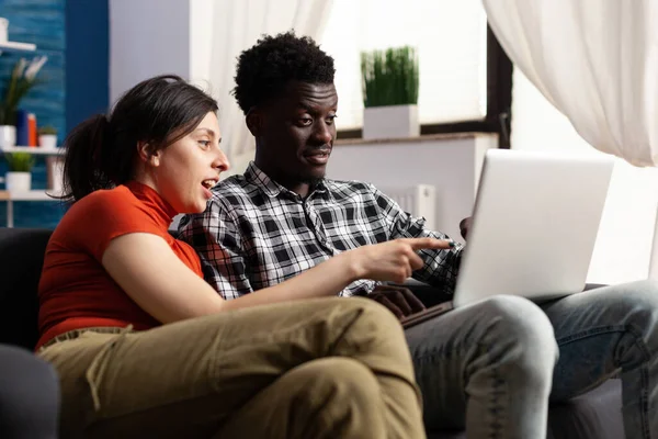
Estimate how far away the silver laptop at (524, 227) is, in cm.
144.0
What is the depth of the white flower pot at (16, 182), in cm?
385.7
